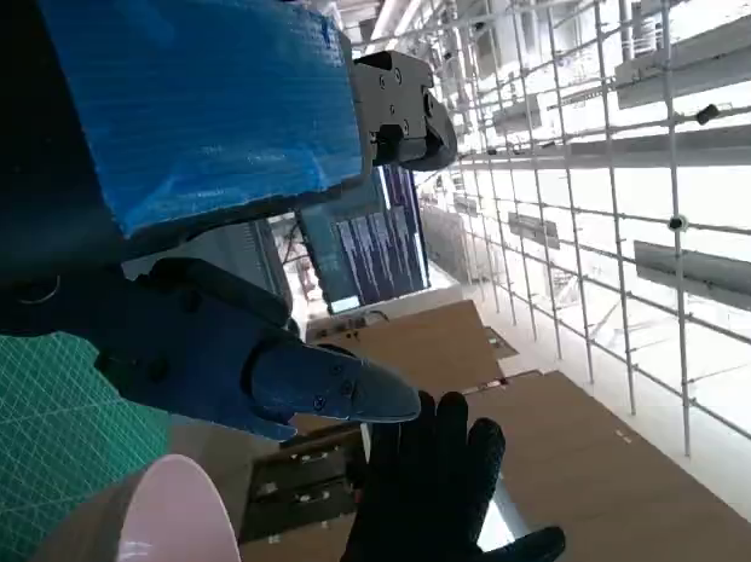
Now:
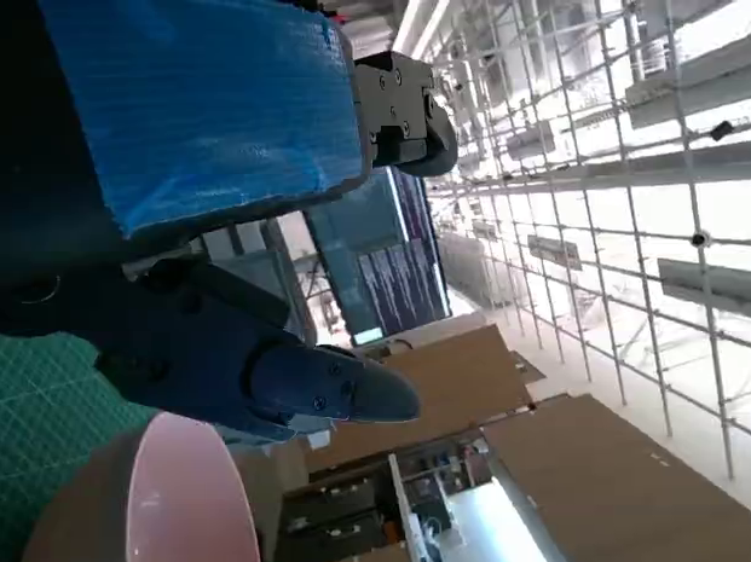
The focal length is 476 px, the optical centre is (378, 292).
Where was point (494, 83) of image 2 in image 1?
[483, 54]
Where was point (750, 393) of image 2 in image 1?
[712, 374]
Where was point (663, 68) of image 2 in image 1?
[653, 48]
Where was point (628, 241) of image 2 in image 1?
[607, 222]
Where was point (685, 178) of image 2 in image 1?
[667, 161]
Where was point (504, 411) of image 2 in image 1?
[476, 385]
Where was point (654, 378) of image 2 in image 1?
[622, 358]
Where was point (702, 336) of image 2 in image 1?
[671, 318]
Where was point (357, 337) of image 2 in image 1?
[334, 306]
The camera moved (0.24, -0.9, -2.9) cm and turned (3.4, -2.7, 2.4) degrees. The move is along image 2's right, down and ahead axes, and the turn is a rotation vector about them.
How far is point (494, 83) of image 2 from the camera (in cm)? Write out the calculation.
Match in image 1: (483, 54)
Lens distortion: small
Without the rotation = (483, 54) rotated by (-3.4, 2.7, -2.4) degrees = (494, 81)
Parallax in y = 81 - 83 = -2 px, too small to triangulate
Depth by eye: about 439.4 cm
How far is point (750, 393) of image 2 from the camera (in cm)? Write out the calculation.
Match in image 1: (712, 374)
Lens distortion: small
Without the rotation = (712, 374) rotated by (-3.4, 2.7, -2.4) degrees = (755, 392)
Parallax in x = 755 - 750 = 5 px, too small to triangulate
Depth by eye: about 269.3 cm
